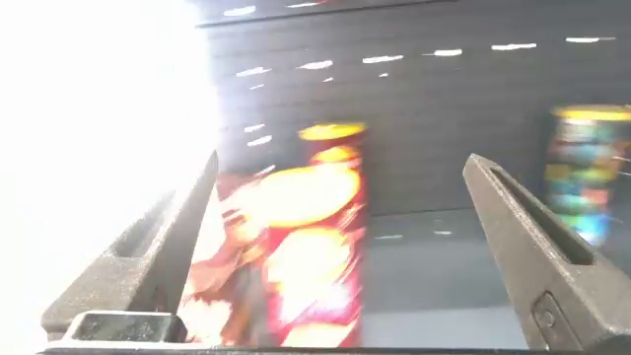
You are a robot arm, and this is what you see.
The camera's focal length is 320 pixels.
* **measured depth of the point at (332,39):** 44.6 cm
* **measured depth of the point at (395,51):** 45.3 cm
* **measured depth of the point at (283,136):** 47.7 cm
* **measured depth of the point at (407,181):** 51.9 cm
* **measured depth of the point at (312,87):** 46.7 cm
